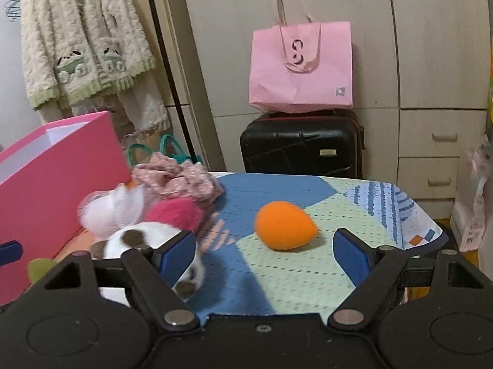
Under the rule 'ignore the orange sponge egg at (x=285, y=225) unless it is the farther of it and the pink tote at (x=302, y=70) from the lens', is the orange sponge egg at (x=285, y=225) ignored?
Yes

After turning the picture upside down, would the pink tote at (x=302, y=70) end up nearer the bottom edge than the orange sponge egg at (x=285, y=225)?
Yes

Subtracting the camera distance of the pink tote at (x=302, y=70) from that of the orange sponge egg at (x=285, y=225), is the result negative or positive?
Negative

